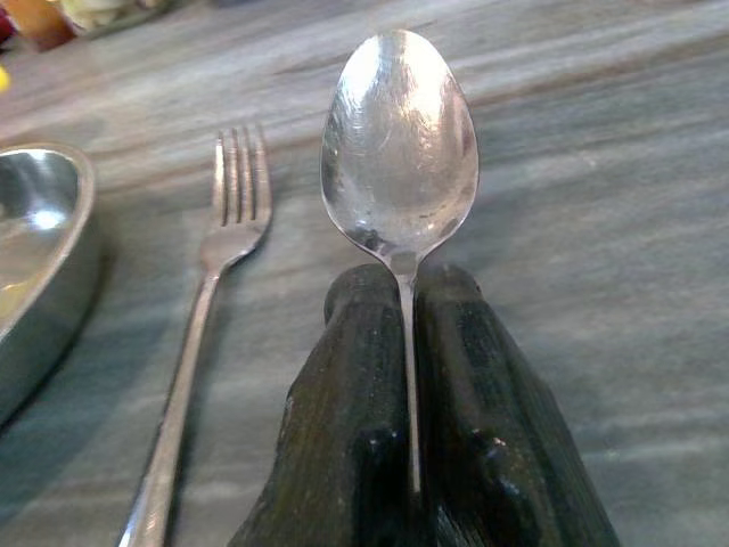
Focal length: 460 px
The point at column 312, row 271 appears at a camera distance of 123 mm.
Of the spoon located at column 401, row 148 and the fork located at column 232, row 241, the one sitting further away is the fork.
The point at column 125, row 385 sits 116 mm from the camera.
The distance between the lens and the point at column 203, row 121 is 204 mm.
